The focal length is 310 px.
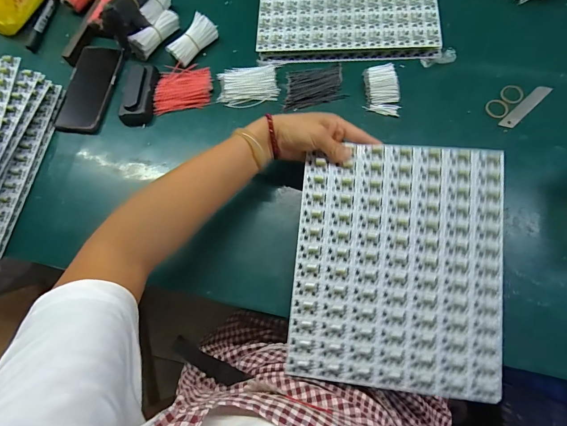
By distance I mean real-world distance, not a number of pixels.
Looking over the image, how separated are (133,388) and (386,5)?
61.9 centimetres

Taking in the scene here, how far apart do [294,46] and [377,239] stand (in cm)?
34.0

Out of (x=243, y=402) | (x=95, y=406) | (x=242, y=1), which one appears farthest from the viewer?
(x=242, y=1)

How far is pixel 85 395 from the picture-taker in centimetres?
19.5

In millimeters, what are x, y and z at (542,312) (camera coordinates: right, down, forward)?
(316, 122, 379)

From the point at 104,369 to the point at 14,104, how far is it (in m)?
0.469

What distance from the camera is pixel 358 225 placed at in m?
0.388

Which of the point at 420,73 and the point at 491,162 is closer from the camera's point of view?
the point at 491,162

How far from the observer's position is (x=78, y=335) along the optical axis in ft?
0.717

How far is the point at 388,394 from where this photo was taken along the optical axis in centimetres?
42.6

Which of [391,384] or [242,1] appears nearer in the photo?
[391,384]

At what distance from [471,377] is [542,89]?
16.62 inches

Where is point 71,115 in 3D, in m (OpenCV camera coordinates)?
(-0.367, -0.169, 0.536)

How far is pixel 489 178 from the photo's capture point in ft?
1.250

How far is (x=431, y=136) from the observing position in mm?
455

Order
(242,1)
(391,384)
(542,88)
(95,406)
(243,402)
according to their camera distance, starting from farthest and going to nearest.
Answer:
(242,1) > (542,88) > (391,384) > (243,402) > (95,406)

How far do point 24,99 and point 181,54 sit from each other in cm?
25.0

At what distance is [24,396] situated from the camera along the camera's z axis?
0.178 m

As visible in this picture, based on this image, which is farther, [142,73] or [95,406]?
[142,73]

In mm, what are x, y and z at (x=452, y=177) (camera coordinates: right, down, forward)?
(211, -45, 386)

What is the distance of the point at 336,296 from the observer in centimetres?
37.8

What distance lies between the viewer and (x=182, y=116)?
0.495 m

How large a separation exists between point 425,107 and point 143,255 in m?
0.440
